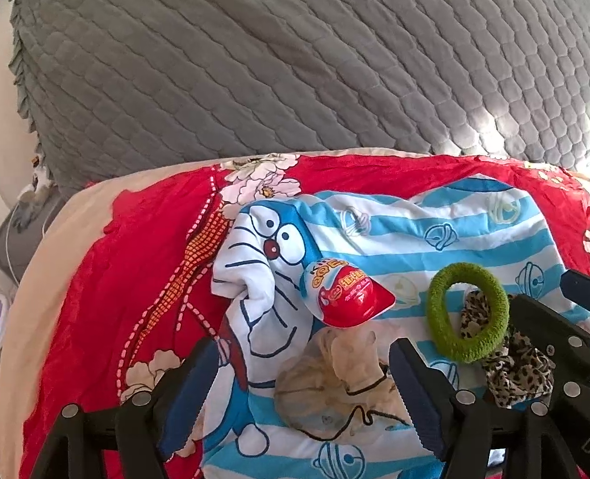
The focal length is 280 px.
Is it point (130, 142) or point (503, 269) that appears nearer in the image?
point (503, 269)

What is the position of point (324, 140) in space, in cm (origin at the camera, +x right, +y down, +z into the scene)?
(4.5, -15.9, 42.1)

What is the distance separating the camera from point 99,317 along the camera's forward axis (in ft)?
0.69

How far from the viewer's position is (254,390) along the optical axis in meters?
0.17

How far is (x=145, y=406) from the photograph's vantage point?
0.06m

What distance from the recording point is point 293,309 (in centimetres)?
21.7

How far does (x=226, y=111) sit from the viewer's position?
0.39 m

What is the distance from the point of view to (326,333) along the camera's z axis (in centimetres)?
17.1

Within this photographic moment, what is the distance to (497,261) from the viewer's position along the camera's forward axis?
21.6 cm

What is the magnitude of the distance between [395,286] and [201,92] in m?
0.38

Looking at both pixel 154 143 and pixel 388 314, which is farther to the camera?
pixel 154 143

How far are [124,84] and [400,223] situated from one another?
1.509 feet

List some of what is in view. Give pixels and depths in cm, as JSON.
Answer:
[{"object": "grey quilted pillow", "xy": [333, 61], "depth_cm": 33.9}, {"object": "leopard-print scrunchie", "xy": [516, 373], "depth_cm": 13.3}, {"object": "red floral bedspread", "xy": [101, 302], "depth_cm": 22.3}, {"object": "blue-striped Doraemon cloth", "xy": [467, 249], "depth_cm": 22.4}, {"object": "beige scrunchie", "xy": [338, 387], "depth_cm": 14.3}, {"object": "green scrunchie", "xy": [467, 320], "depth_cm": 17.2}]

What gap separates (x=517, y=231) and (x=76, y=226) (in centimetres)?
58.0

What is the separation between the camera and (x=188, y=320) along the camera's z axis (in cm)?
21.0

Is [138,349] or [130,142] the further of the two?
[130,142]

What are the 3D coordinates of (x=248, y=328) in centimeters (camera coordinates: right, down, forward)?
(-3.0, 5.5, 16.6)

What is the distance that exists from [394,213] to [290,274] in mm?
105
